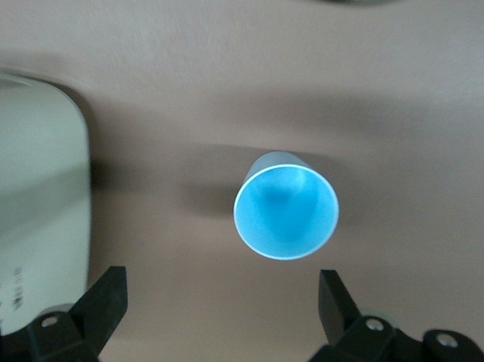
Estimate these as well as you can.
* **required lateral move for the blue cup near (287,204):** Right
* **tool tip to the blue cup near (287,204) along axis:** 0.160 meters
